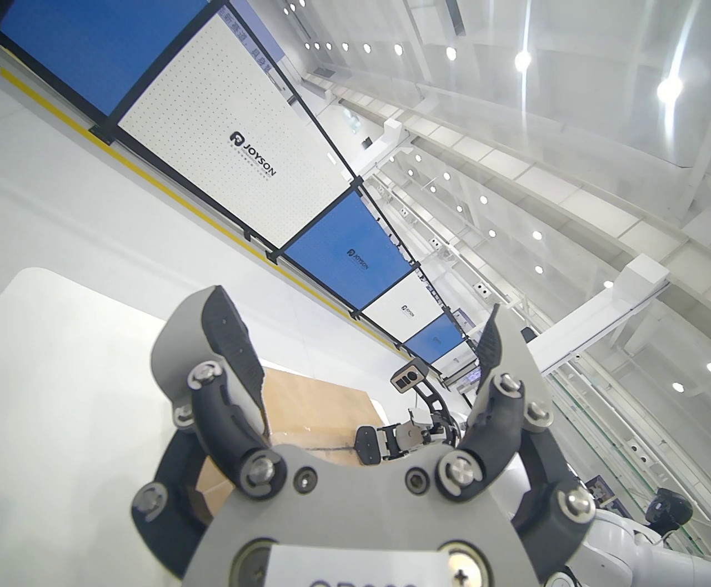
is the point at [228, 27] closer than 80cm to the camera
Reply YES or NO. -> NO
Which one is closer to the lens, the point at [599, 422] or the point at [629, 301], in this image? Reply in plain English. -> Pretty sure it's the point at [629, 301].
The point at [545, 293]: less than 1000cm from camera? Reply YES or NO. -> YES
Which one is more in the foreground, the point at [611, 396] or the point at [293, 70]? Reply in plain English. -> The nearer one is the point at [611, 396].
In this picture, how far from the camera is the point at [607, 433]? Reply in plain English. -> I'd estimate 554cm.
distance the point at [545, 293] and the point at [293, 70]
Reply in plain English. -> Looks like 970cm.
